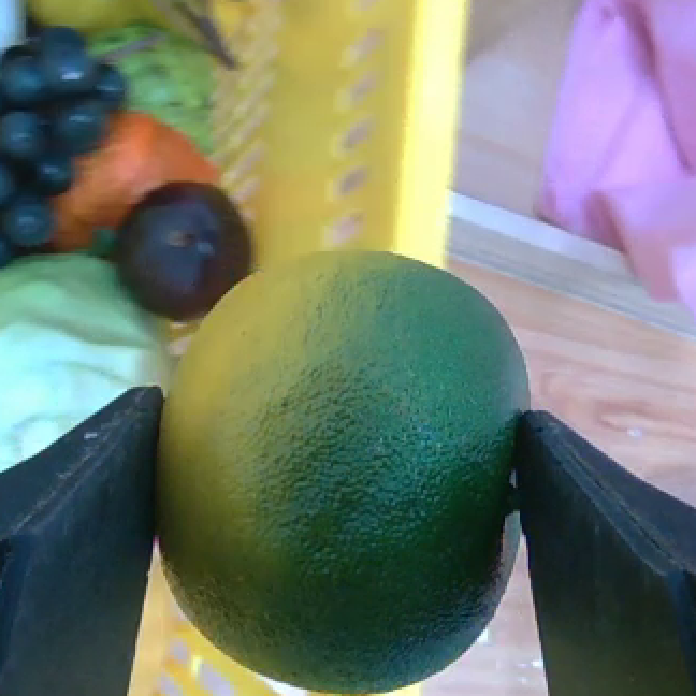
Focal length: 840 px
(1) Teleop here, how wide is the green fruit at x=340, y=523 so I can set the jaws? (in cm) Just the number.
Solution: 5.4
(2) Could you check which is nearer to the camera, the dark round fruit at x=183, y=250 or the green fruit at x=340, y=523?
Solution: green fruit
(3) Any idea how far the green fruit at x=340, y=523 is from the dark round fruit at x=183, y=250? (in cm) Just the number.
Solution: 19.5
